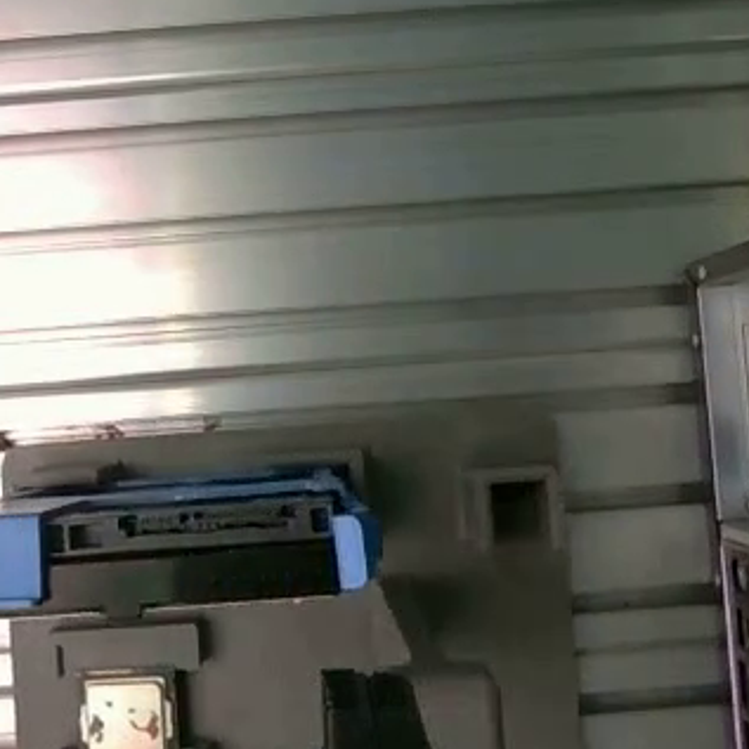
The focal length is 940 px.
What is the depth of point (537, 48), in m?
0.378
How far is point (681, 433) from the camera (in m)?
0.370
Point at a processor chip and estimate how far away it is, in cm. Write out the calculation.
Pixel: (126, 710)
Edge pixels: (81, 721), (173, 721)
Size in pixels = 173 - 81 = 92 px
Physical size: about 3.4 cm
Depth = focal length * physical size / size in pixels = 940 * 3.4 / 92 = 34.7 cm
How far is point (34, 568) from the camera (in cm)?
21.1
